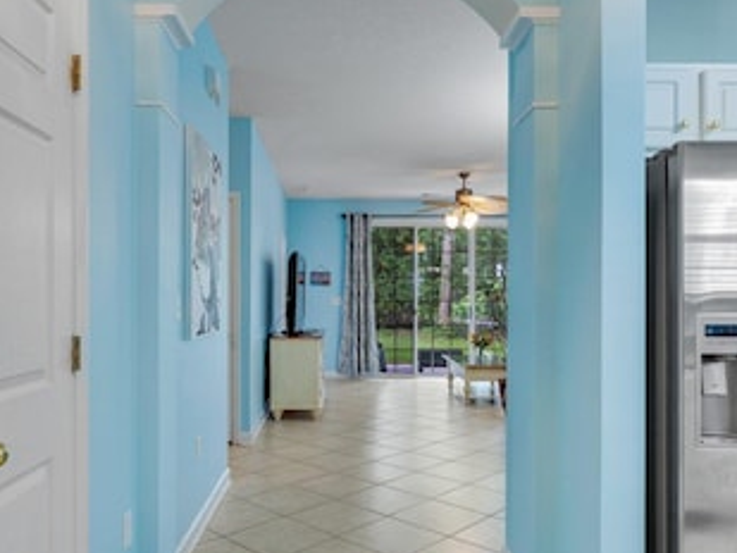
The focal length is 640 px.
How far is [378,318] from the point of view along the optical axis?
416 inches

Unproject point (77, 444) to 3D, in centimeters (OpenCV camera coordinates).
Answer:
(-82, 47, 175)

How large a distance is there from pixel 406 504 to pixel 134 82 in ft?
9.69

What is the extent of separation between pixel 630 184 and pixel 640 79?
327 mm

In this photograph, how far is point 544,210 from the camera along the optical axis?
2430 mm

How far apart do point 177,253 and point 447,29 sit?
7.23 ft

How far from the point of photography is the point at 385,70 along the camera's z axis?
178 inches

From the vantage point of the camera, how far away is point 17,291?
1438 mm

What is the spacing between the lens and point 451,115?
561cm

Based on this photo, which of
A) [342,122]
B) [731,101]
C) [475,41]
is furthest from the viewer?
[342,122]

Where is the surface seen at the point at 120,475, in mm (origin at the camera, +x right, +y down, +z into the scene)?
(-845, 677, 2113)

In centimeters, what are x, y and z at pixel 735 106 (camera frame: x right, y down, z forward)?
(149, -69, 271)

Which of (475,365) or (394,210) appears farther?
(394,210)

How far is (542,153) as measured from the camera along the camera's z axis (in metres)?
2.43

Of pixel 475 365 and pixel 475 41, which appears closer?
pixel 475 41

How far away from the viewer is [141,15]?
234cm

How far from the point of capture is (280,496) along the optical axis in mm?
4120

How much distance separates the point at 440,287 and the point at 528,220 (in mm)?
8072

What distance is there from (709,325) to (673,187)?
45 cm

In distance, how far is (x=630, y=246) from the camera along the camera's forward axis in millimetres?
2022

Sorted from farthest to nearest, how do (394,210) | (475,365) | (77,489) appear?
(394,210)
(475,365)
(77,489)

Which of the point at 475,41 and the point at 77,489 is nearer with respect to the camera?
the point at 77,489

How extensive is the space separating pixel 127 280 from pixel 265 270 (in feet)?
16.2
